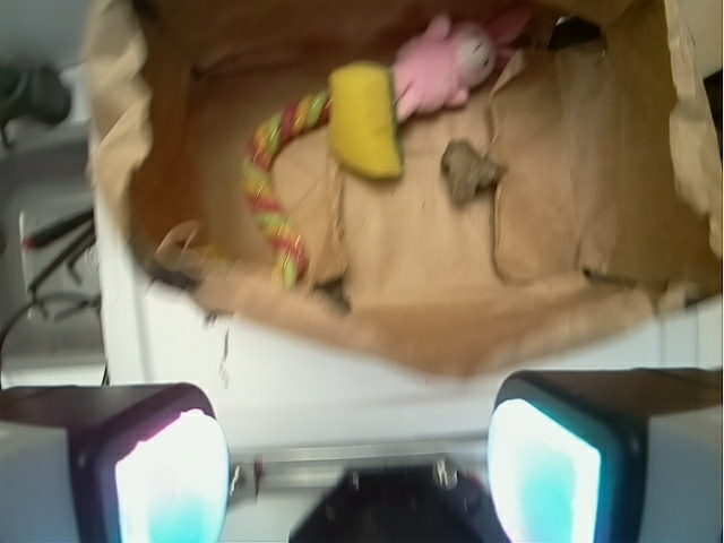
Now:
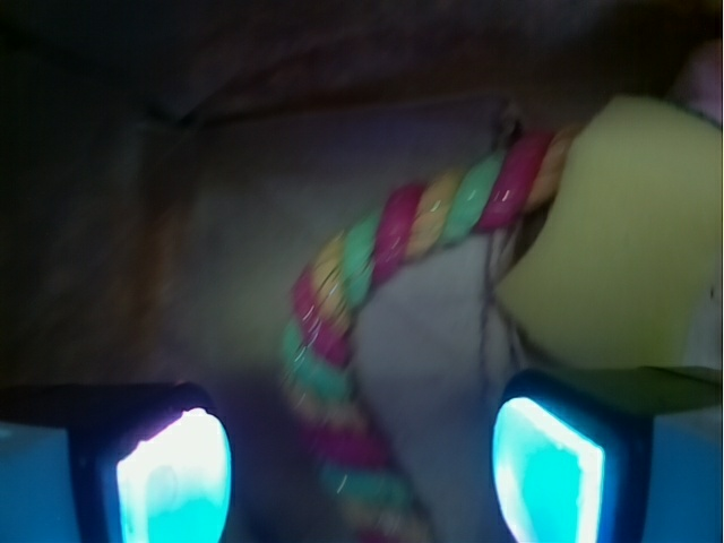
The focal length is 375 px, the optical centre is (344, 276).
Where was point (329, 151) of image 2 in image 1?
[264, 91]
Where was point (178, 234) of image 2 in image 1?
[196, 125]
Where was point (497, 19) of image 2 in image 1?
[330, 37]
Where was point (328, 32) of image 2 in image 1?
[262, 40]
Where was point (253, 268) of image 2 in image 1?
[230, 142]
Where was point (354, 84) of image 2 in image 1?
[275, 63]
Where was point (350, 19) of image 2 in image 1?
[270, 36]
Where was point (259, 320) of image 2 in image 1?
[232, 164]
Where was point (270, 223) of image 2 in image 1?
[238, 122]
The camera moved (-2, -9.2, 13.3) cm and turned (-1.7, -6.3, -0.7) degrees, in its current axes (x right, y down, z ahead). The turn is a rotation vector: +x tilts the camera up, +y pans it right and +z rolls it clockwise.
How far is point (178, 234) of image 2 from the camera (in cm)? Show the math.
Match in image 1: (196, 125)
Lens distortion: small
With the camera's turn undone = (196, 125) rotated by (1.7, 6.3, 0.7) degrees = (242, 116)
Shift in y = 116 - 234 = -118 px
Pixels from centre = 116 - 276 = -160 px
Depth = (focal length * move down - pixels from centre * move ahead) / shift = (375 * (-9.2) - (-160) * 13.3) / (-118) = (-3450 - (-2128)) / (-118) = -1322 / (-118) = 11.2 cm
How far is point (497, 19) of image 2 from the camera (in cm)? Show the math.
Match in image 1: (330, 37)
Lens distortion: too large to triangulate
Estimated depth ≈ 8.7 cm
